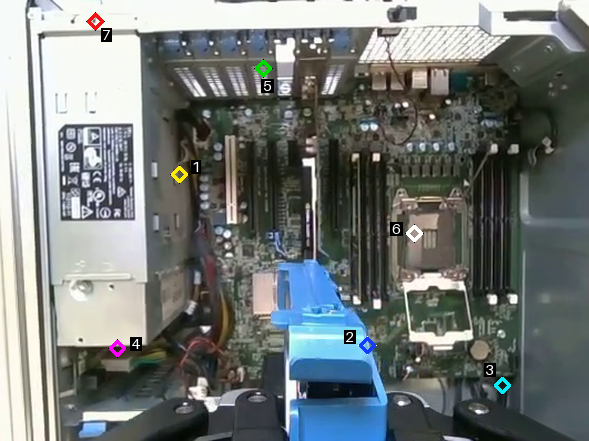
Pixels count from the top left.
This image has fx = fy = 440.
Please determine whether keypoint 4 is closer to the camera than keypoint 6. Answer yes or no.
Yes.
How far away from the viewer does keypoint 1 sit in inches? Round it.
Around 15 in.
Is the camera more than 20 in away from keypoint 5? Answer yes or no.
No.
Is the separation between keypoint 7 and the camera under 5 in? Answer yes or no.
No.
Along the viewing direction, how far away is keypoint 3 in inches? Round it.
Around 18 in.
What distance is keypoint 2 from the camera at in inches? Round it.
Around 4 in.
